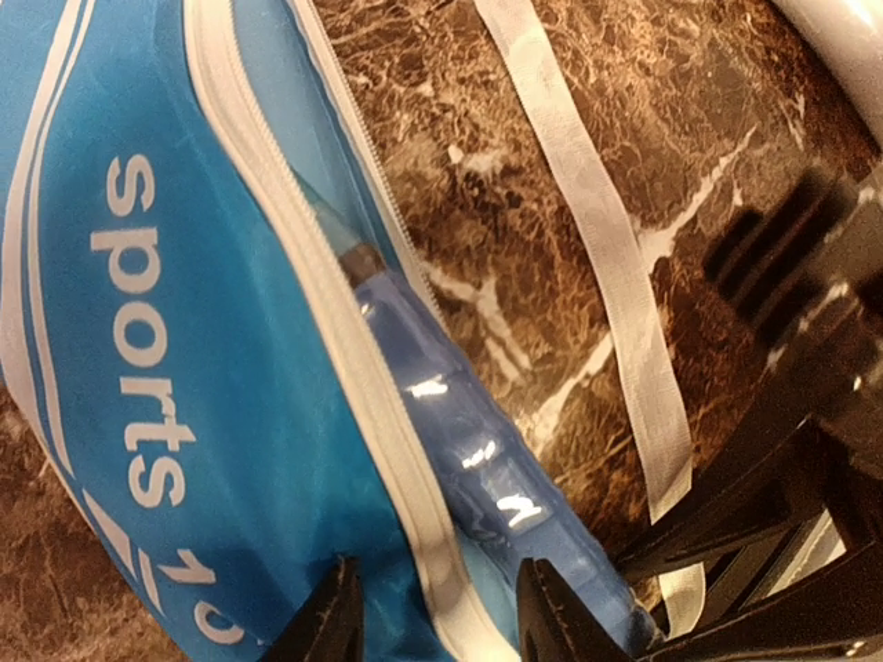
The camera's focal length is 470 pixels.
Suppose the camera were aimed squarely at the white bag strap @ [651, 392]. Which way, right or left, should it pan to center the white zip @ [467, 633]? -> left
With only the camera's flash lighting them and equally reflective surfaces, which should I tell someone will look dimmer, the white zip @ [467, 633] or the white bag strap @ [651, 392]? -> the white bag strap
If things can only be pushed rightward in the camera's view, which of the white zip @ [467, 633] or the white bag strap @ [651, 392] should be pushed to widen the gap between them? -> the white bag strap
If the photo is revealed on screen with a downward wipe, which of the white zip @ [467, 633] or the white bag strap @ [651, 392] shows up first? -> the white bag strap
